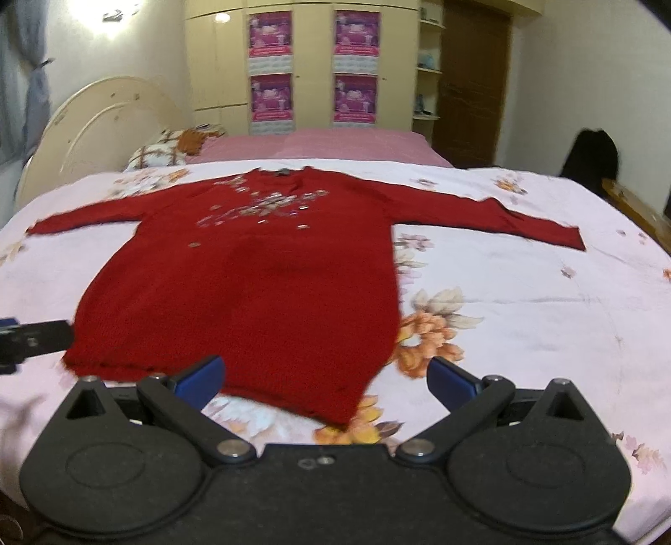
i need the depth for point x=252, y=107
a) 3.5 meters
b) 2.4 meters
Answer: b)
how far away is the bed at x=524, y=302 from the camera in this shot
a) 0.4 meters
b) 0.2 meters
Answer: a)
What distance is point x=490, y=306 from the camera at?
a) 0.4 meters
b) 1.5 meters
c) 0.2 meters
d) 0.7 meters
Answer: a)
Give the depth of point x=443, y=49 relative to the camera.
a) 2.3 meters
b) 1.1 meters
c) 10.7 meters
d) 5.0 meters
Answer: a)
Work out how far the bed at x=524, y=302 is from point x=453, y=98.
a) 14.8 meters
b) 6.9 meters
c) 3.3 meters
Answer: c)
From where this photo was taken, how far away is point x=461, y=105?
a) 1.5 meters
b) 2.7 meters
Answer: b)
